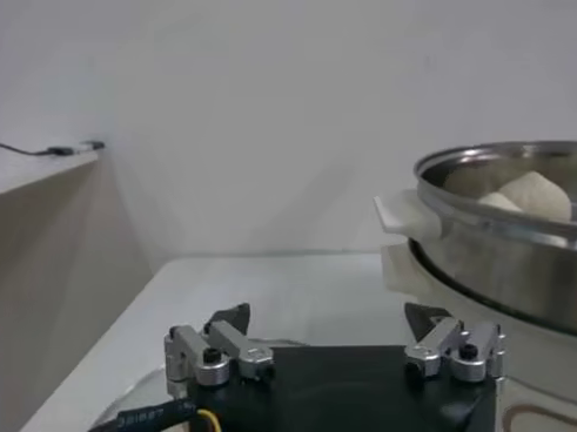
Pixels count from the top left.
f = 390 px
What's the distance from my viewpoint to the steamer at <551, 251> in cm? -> 22.2 cm or so.
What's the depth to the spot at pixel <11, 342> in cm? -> 84.3 cm or so.
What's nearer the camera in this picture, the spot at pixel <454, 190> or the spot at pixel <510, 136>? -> It's the spot at pixel <454, 190>.
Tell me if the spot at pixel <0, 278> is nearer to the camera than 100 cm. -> yes
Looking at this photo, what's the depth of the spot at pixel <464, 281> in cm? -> Somewhere near 28.2 cm.
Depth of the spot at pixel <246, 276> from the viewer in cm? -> About 64.6 cm from the camera.
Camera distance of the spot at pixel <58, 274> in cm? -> The depth is 77.5 cm.
